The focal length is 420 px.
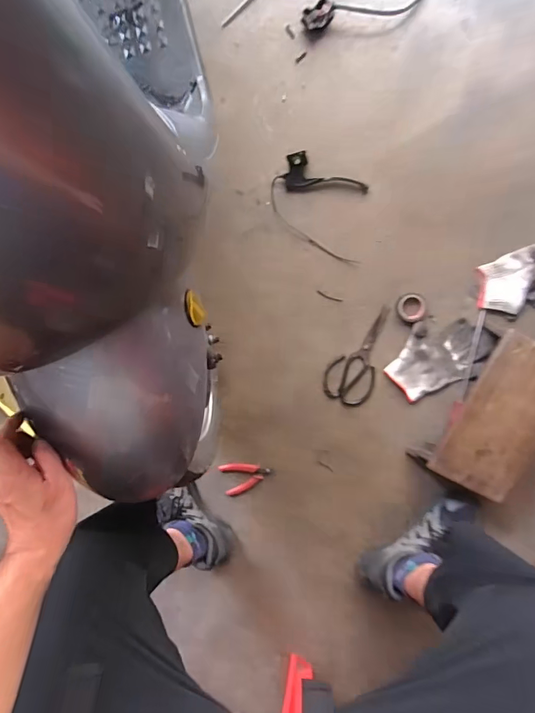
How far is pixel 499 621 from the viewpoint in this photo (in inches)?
18.06

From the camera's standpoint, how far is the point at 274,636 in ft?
3.345

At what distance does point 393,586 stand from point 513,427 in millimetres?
385

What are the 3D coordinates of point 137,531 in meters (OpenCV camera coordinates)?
(-0.188, 0.254, 0.602)

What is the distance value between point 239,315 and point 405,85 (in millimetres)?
569

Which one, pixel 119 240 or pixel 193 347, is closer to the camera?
pixel 119 240

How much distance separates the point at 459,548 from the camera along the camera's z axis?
0.679 meters

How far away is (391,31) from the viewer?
0.831m

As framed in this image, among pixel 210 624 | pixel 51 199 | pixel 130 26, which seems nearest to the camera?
pixel 51 199

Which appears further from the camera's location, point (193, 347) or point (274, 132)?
point (274, 132)

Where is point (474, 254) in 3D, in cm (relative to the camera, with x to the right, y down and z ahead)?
(43.1, -21.3, 86.1)

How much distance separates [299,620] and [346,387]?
0.592 m

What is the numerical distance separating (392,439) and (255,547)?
0.408 metres

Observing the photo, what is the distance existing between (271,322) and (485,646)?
25.31 inches

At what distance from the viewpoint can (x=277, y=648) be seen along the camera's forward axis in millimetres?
1020

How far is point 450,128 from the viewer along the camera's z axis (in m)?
0.833

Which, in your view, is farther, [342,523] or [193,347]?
[342,523]

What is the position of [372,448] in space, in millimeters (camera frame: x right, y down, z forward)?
(229, 201, 907)

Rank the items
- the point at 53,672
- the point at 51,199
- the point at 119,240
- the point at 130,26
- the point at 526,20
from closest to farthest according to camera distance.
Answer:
the point at 51,199, the point at 119,240, the point at 53,672, the point at 130,26, the point at 526,20

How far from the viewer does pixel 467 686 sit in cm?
45.0

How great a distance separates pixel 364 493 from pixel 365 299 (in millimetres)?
425

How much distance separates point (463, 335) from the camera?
34.36 inches

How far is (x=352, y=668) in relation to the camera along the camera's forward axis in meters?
0.995
